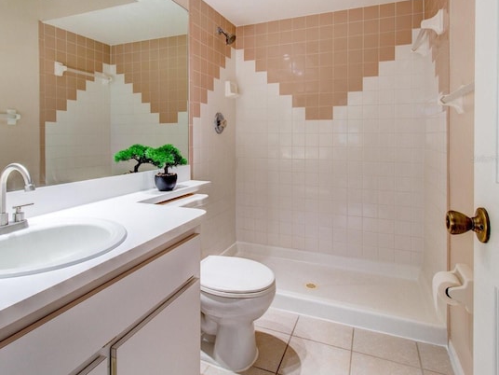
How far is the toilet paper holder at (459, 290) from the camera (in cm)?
97.8
